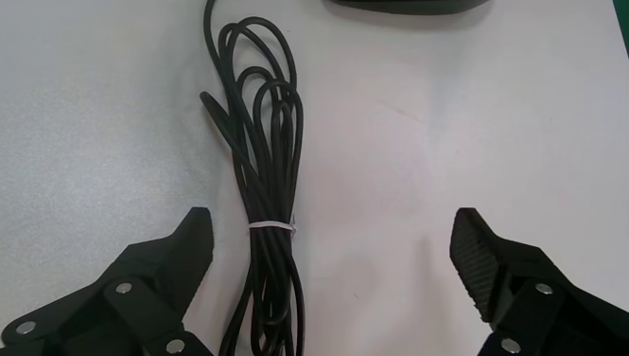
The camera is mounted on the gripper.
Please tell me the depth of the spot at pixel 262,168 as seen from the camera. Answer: Close to 184 millimeters.
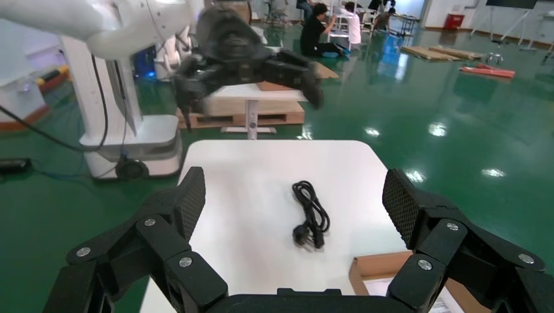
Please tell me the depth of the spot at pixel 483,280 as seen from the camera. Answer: Close to 95 millimeters.
